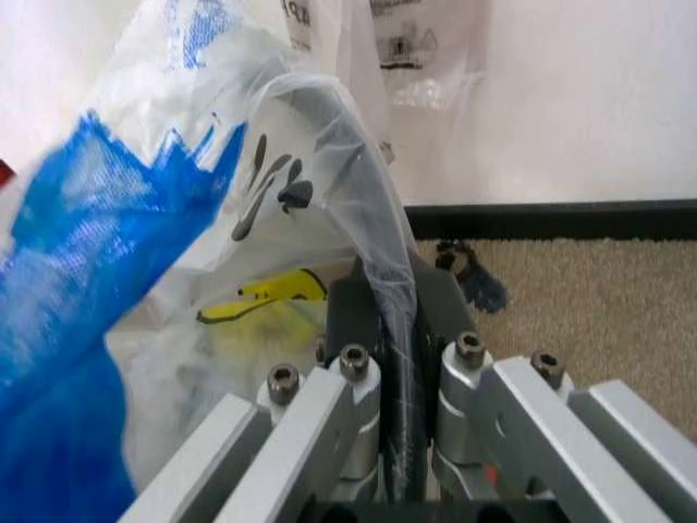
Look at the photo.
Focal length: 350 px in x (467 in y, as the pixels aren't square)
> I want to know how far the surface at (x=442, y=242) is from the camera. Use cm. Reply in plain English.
The camera sees the surface at (x=442, y=242) at a depth of 53.1 centimeters.
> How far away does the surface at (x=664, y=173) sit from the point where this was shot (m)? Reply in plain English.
The surface at (x=664, y=173) appears at a camera distance of 0.393 meters.
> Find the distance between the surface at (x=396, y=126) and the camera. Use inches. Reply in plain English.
Relative to the camera, the surface at (x=396, y=126) sits at a depth of 17.2 inches.
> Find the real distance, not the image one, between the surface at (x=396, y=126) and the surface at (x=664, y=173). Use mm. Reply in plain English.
The 3D distance between the surface at (x=396, y=126) and the surface at (x=664, y=173) comes to 302 millimeters.
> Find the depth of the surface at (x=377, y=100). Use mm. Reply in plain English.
From the lens, the surface at (x=377, y=100) is about 305 millimeters away.
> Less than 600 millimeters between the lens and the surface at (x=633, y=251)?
Yep
